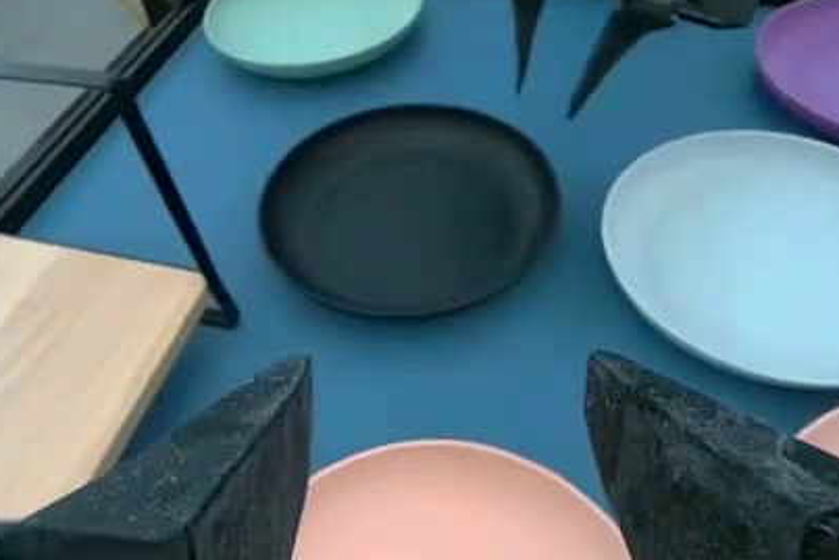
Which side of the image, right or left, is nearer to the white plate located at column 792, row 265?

right

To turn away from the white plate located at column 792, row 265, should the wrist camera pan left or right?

left

